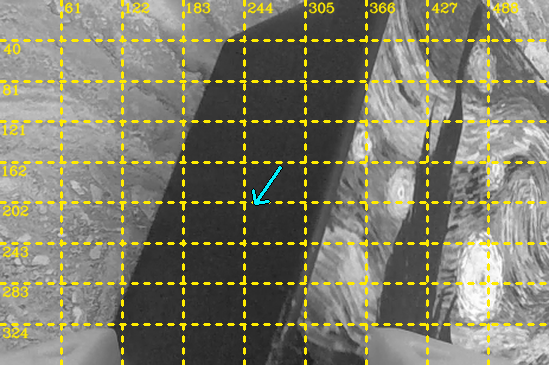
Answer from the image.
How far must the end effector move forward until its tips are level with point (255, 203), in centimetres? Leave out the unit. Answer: 2.5
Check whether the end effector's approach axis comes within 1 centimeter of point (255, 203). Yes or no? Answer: no
